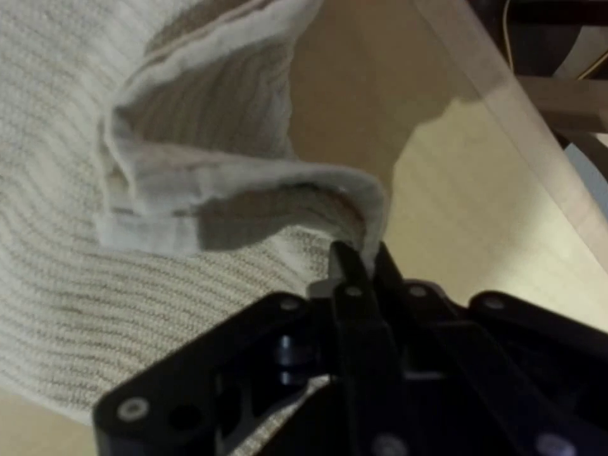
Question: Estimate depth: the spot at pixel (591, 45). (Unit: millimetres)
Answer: 1294mm

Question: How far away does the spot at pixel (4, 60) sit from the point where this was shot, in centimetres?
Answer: 14.0cm

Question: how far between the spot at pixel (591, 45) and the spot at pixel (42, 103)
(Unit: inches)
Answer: 58.9in

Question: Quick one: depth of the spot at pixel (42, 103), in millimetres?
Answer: 150mm

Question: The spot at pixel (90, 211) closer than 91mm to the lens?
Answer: no

